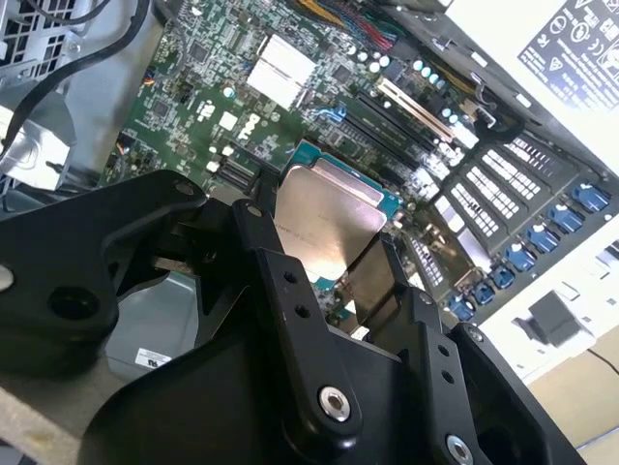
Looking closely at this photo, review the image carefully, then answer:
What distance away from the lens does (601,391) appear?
217.1 cm

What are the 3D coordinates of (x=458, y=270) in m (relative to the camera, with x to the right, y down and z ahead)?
(0.125, 0.032, 0.318)

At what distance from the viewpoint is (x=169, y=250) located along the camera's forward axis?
0.331ft

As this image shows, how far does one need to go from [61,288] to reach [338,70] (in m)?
0.303

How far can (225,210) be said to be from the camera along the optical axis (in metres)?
0.114

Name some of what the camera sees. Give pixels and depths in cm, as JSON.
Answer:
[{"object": "cpu", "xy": [324, 228], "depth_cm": 14.7}]

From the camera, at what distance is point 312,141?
0.353 meters

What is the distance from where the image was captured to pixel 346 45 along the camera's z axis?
31.1 cm

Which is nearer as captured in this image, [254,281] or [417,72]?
[254,281]

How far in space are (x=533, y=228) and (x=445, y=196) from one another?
10.8cm

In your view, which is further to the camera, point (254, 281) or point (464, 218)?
point (464, 218)

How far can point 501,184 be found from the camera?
32.2 centimetres

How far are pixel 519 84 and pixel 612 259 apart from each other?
39.8 centimetres

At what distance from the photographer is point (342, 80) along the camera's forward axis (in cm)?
32.5

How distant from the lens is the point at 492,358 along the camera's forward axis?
0.104 meters

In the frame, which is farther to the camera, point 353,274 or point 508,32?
point 508,32

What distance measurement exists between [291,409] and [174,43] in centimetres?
32.0

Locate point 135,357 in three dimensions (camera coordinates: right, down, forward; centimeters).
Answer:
(-15.1, 11.0, 33.2)
